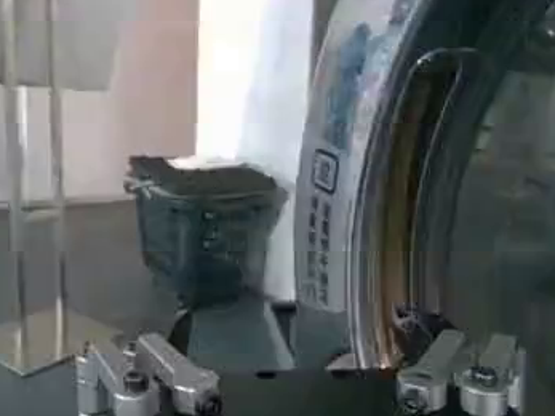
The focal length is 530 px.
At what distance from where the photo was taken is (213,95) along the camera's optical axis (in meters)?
2.07

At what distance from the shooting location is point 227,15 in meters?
1.96

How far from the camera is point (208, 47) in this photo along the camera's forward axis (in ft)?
6.80

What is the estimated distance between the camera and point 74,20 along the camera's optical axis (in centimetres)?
129.1

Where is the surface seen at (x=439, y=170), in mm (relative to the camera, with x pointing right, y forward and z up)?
(85, 279, 20)

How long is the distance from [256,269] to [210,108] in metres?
0.72

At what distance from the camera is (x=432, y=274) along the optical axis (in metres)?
0.29

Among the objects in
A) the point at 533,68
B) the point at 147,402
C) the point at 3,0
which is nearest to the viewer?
the point at 147,402

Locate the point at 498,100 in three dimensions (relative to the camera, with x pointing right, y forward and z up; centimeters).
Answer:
(11.0, 26.3, 5.4)

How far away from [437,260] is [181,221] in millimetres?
1244

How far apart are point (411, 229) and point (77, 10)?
1.26 m

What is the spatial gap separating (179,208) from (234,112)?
1.990ft

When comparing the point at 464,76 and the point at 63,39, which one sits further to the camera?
the point at 63,39

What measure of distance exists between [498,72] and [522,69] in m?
0.01

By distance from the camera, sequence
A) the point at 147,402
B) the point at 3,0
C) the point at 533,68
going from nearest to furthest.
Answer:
1. the point at 147,402
2. the point at 533,68
3. the point at 3,0

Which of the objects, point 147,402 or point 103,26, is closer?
point 147,402

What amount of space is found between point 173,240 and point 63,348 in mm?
423

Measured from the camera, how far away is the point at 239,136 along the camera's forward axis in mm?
1930

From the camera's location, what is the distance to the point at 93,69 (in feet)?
4.59

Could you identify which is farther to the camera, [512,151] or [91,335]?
[91,335]

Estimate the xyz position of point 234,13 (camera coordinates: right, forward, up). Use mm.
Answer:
(-159, 1925, 712)

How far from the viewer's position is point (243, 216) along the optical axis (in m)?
1.62

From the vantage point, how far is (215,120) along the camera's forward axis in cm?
206.2
